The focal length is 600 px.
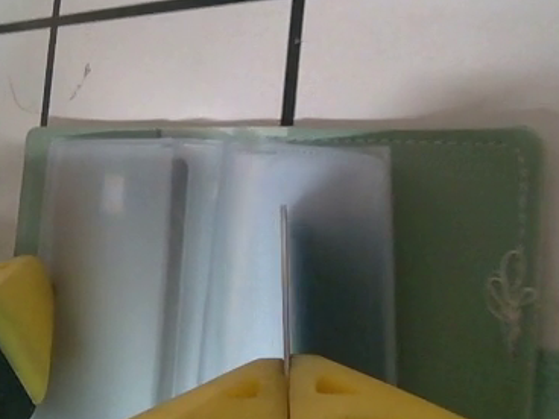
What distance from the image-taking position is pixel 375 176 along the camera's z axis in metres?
0.129

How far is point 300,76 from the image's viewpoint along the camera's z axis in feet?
0.479

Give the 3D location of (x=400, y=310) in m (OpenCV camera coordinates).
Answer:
(0.025, 0.021, 0.128)

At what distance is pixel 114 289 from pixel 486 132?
109 millimetres

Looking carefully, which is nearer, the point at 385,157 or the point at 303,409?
the point at 303,409

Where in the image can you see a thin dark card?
(284, 287)

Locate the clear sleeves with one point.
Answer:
[108,257]

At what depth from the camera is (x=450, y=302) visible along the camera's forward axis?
123mm

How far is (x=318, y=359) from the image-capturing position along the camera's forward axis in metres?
0.090

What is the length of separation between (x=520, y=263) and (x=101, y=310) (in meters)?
0.116

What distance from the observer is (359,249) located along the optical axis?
127mm

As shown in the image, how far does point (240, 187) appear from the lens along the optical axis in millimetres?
146

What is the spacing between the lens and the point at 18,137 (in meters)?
0.211

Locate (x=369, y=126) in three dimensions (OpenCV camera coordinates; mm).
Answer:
(20, -19, 135)

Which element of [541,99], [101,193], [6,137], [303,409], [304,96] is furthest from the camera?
[6,137]

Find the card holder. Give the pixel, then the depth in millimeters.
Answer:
[457, 242], 122 millimeters

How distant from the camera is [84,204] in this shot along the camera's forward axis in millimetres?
182

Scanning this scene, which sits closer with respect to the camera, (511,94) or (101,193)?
(511,94)

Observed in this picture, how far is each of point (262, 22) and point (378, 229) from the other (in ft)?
0.211

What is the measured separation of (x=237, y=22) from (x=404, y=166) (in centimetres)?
6.2
